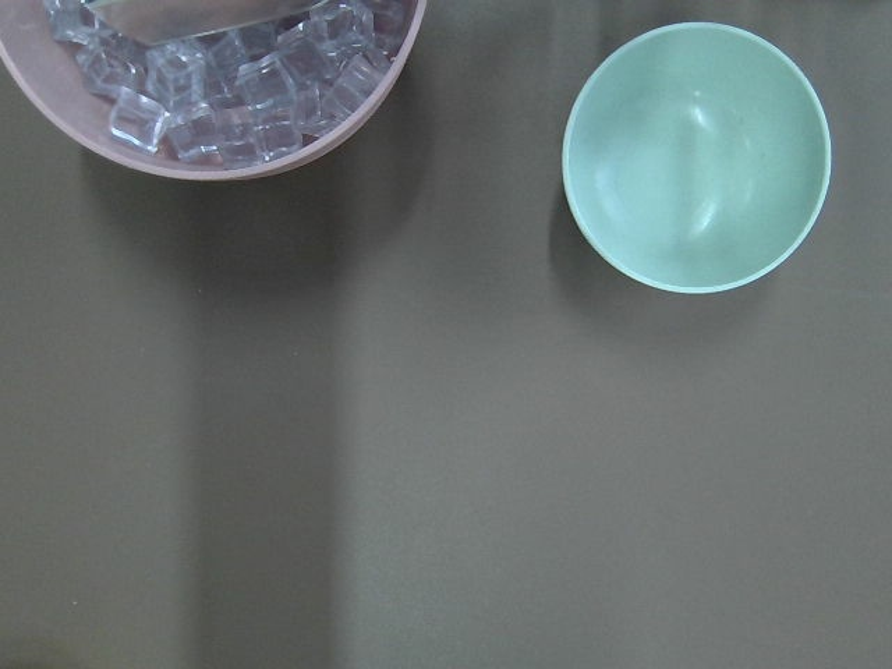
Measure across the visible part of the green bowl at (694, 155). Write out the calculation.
Physical size ~ 13.8 cm
Opposite edges: (562, 158), (831, 158)
Apparent size = 831 - 562 = 269 px
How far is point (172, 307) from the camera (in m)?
0.38
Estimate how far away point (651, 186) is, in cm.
37.5
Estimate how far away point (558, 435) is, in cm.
38.5
